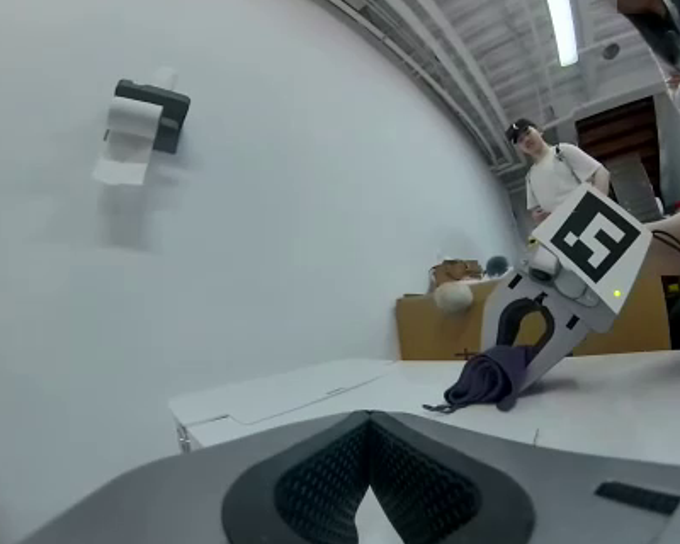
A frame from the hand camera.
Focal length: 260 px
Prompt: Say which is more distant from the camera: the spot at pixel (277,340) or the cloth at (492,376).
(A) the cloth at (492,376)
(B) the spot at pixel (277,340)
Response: (B)

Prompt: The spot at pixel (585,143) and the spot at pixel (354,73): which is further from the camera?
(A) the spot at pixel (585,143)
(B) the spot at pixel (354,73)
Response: (A)

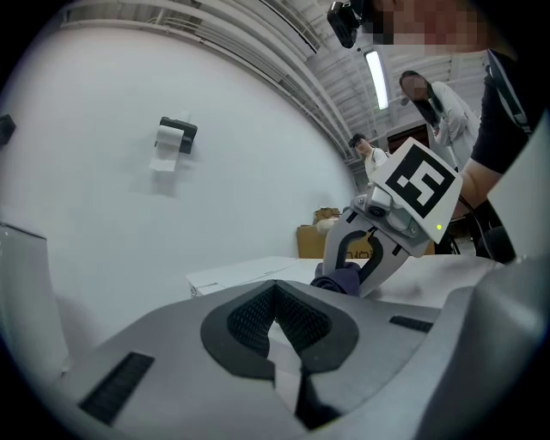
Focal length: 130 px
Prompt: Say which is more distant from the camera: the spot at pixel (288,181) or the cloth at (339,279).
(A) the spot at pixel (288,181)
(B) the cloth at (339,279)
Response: (A)

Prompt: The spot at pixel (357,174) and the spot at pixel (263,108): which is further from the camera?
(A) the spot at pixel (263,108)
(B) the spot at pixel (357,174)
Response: (B)

